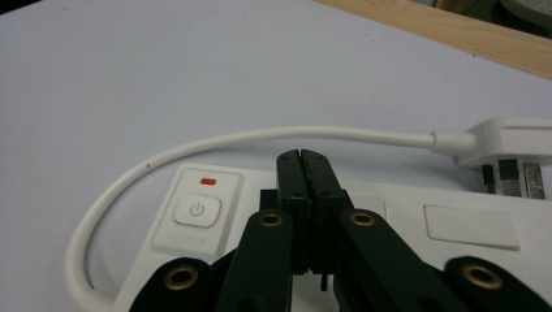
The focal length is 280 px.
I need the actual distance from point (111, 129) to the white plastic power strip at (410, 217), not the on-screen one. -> roughly 7.2 in
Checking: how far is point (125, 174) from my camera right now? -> roughly 6.0 in
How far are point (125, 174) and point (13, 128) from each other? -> roughly 4.4 in
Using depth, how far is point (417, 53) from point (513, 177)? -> roughly 4.8 in
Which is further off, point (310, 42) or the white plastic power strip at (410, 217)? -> point (310, 42)
